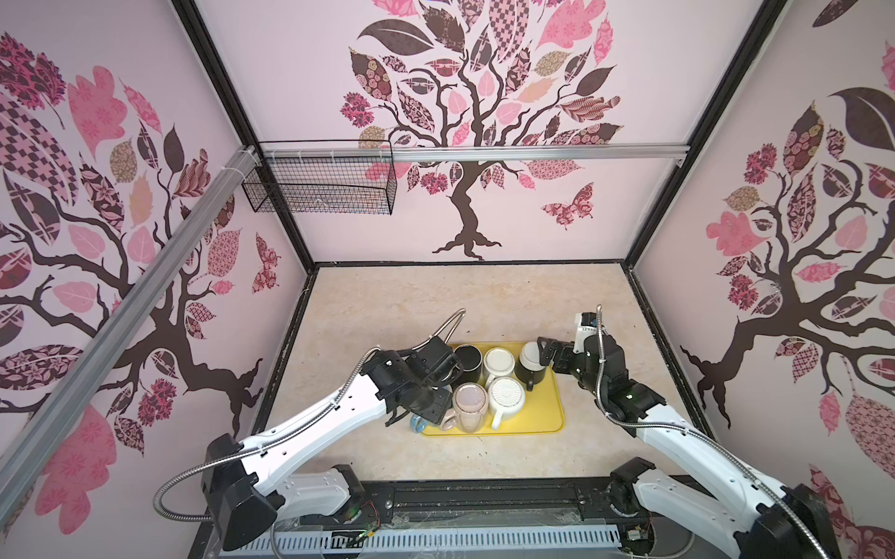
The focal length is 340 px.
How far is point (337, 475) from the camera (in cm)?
64.1
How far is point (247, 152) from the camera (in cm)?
86.7
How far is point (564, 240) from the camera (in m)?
1.23
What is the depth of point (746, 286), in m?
0.79
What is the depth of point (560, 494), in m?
0.77
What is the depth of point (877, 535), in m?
0.56
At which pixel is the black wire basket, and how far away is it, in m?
(287, 175), 0.966 m
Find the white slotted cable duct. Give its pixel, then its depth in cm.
(424, 539), 71.6 cm
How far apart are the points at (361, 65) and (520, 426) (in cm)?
94.9
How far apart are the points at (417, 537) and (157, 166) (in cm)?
90.2
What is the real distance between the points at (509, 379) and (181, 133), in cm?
89.5
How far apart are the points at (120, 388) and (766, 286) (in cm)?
126.3
